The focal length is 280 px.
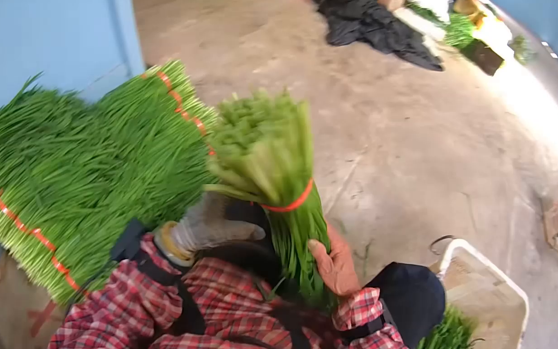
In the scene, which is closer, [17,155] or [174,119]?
[17,155]

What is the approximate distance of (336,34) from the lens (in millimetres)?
1823

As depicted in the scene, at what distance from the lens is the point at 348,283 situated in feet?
1.290

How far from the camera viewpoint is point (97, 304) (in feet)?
0.913

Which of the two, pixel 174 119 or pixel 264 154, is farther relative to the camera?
pixel 174 119

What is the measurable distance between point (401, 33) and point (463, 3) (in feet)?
8.696

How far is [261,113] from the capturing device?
0.263m

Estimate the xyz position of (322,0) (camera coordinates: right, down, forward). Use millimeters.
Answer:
(410, -1541, 2103)

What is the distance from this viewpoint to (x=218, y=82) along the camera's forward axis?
1.488 m

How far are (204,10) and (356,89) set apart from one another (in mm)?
1417

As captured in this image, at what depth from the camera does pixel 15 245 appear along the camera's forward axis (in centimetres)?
51.4

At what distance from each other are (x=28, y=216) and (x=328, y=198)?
104.4cm

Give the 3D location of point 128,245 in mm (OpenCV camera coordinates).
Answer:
(-204, 98, 332)

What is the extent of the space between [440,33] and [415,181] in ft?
8.007

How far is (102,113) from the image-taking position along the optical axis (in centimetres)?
78.6

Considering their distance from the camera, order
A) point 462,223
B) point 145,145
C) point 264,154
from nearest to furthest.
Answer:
point 264,154
point 145,145
point 462,223

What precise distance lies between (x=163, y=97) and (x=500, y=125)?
7.459ft

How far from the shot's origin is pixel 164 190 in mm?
817

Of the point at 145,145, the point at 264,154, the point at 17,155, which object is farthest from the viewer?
the point at 145,145

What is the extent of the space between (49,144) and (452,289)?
4.538 feet

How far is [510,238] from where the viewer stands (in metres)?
1.111

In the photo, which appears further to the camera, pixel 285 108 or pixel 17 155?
pixel 17 155

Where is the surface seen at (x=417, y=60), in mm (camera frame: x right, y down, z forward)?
(1129, -909, 1900)
